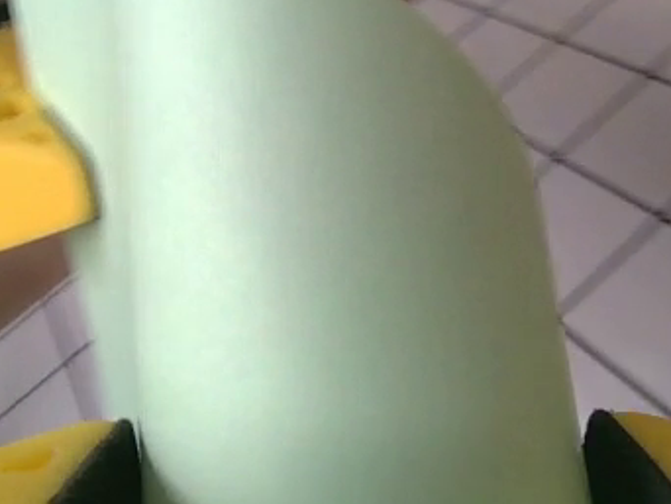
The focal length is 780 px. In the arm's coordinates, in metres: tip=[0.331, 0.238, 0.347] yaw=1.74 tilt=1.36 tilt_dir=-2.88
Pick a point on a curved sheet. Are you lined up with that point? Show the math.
Curved sheet: pixel (307, 283)
Going straight down, the gripper lands at: (361, 458)
Offset right in the picture ≈ 0.007 m (measured in the arm's xy plane; from this camera angle, the point appears left of the landing spot)
Offset up in the picture ≈ 0.000 m
Picture right, in the arm's axes = (cos(yaw), sin(yaw)) = (cos(1.74), sin(1.74)) = (-0.168, 0.986)
Picture up, in the arm's axes = (-sin(yaw), cos(yaw)) = (-0.986, -0.168)
Move = offset right × picture right + offset up × picture up = 0.007 × (-0.168, 0.986) + 0.000 × (-0.986, -0.168) = (-0.001, 0.007) m
Target = tip + move = (0.331, 0.238) + (-0.001, 0.007) = (0.330, 0.245) m
Distance to move = √((-0.001)² + 0.007²) = 0.007 m
Lined up (within 0.02 m)? 0.007 < 0.02, so yes
